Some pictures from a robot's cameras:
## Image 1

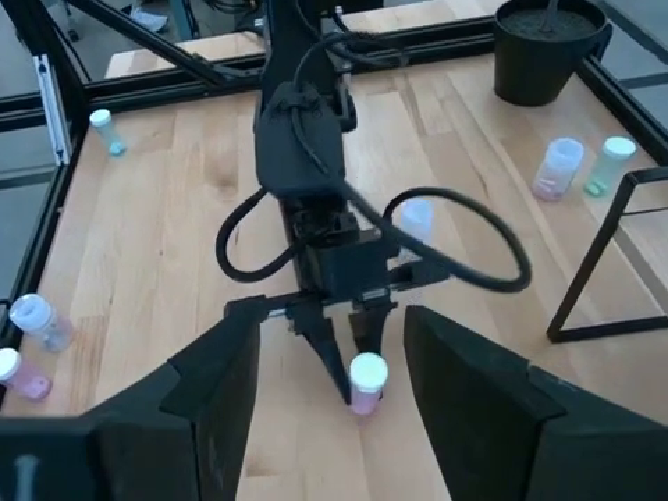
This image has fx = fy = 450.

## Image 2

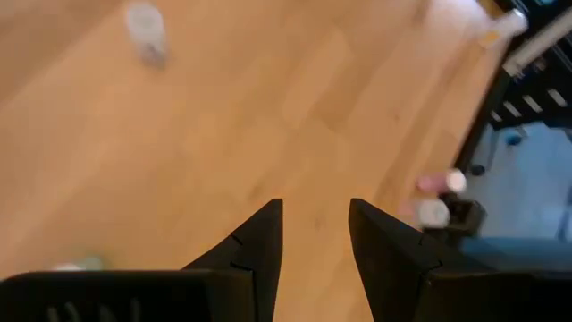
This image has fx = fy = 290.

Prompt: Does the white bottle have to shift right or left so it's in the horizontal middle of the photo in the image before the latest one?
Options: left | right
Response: right

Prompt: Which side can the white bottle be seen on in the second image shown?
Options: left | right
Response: right

